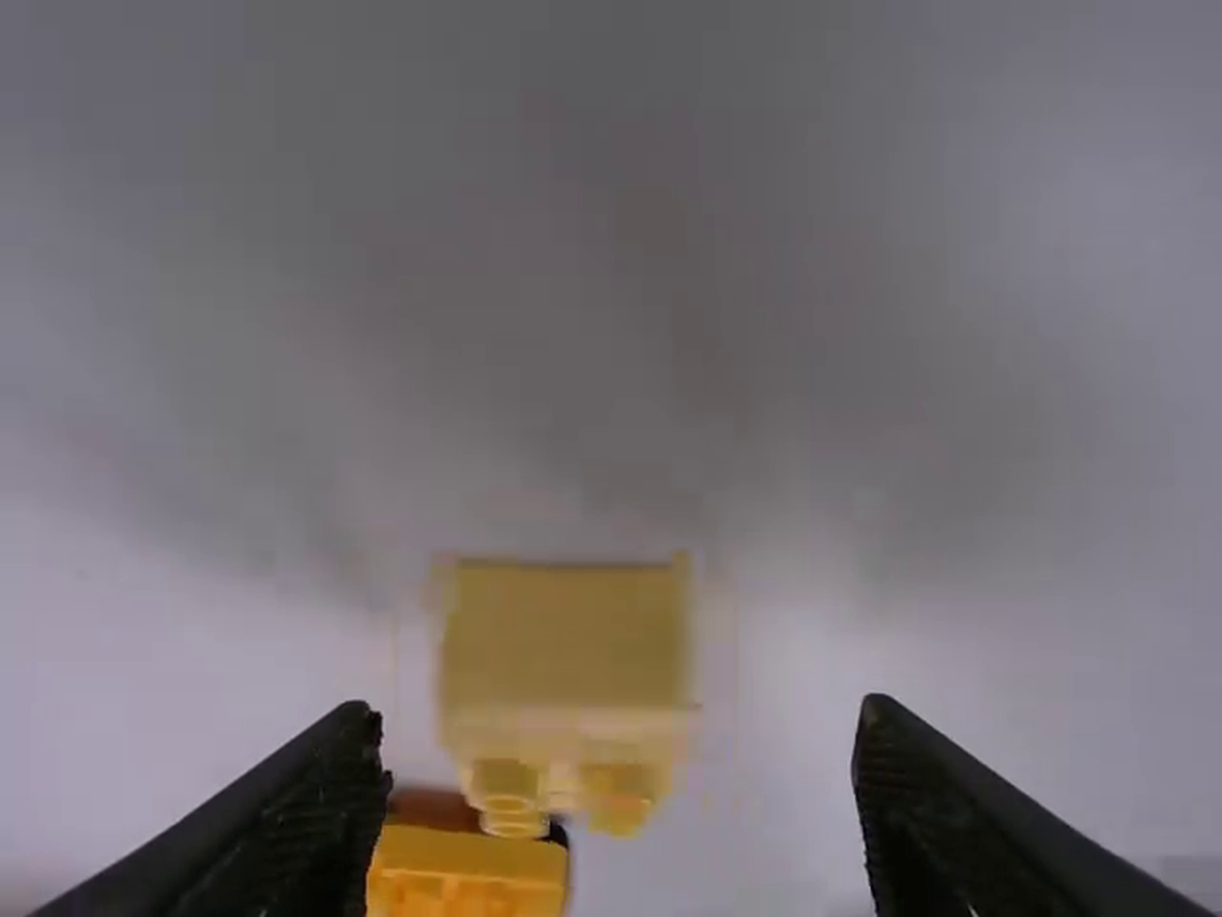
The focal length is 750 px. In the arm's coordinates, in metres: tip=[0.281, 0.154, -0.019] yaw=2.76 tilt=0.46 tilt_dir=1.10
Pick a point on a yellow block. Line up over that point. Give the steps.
Yellow block: pixel (562, 642)
Spot straight below the gripper: (618, 738)
Error right in the image ≈ -0.007 m
Error up in the image ≈ 0.008 m
Image right, in the arm's axes = (cos(yaw), sin(yaw)) = (cos(2.76), sin(2.76)) = (-0.928, 0.372)
Image up, in the arm's axes = (-sin(yaw), cos(yaw)) = (-0.372, -0.928)
Move = error right · image right + error up · image up = -0.007 · (-0.928, 0.372) + 0.008 · (-0.372, -0.928) = (0.004, -0.010) m
Target = tip + move = (0.281, 0.154) + (0.004, -0.010) = (0.285, 0.144) m
Distance to move = √(0.004² + (-0.010)²) = 0.011 m
Lined up before the move (within 0.02 m)? 0.011 < 0.02, so yes
